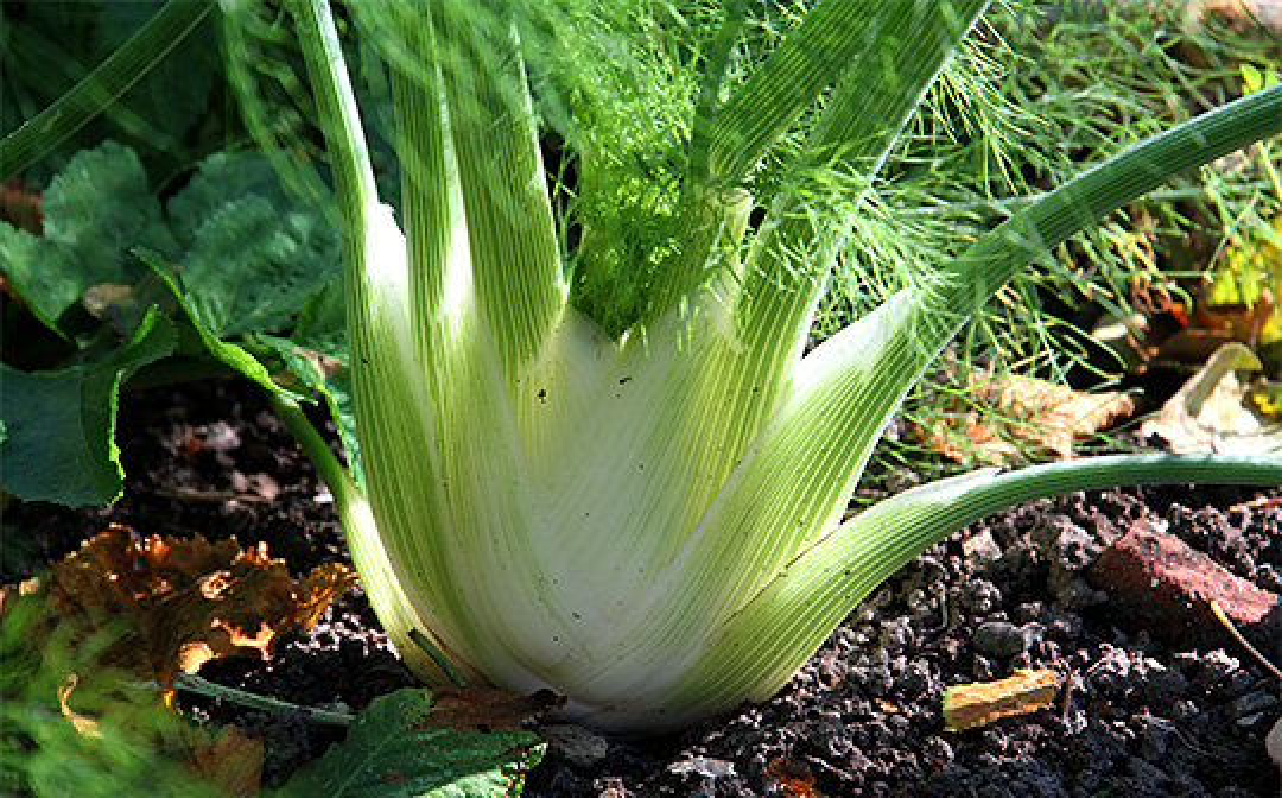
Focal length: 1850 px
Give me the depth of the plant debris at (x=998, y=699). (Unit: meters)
The camera is 0.379 m from the plant debris at (x=998, y=699).
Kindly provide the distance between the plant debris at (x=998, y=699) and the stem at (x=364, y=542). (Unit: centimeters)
It comes to 13.5 cm.
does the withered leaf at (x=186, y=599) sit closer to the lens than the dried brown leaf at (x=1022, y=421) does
yes
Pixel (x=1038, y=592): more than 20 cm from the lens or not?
yes
